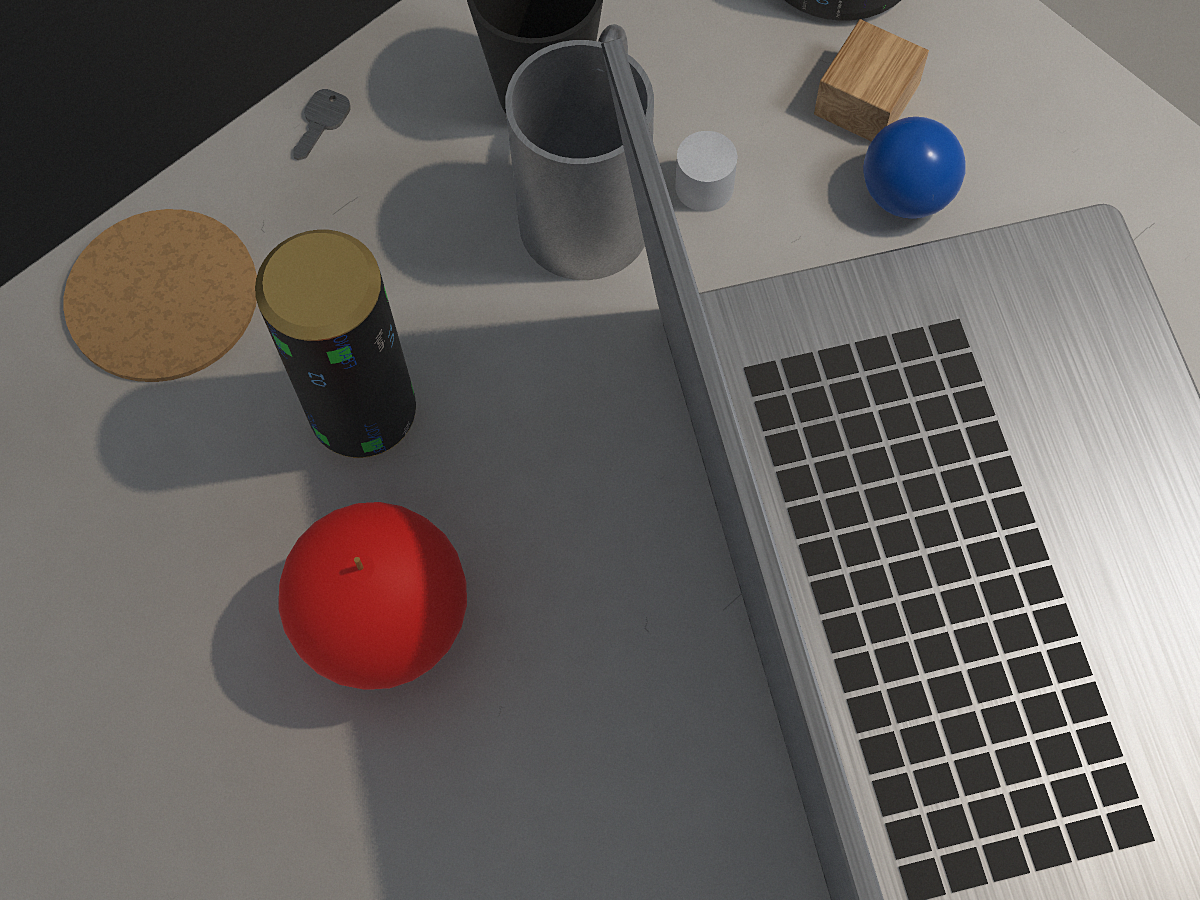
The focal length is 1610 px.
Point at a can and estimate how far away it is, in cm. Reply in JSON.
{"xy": [337, 341], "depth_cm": 67.5}
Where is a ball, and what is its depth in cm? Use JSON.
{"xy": [914, 167], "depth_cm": 79.7}
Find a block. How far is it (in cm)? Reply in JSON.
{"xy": [870, 80], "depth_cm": 83.6}
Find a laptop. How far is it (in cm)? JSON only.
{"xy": [959, 546], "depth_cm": 75.4}
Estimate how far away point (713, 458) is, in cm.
64.1
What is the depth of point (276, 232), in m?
0.84
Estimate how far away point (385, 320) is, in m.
0.70
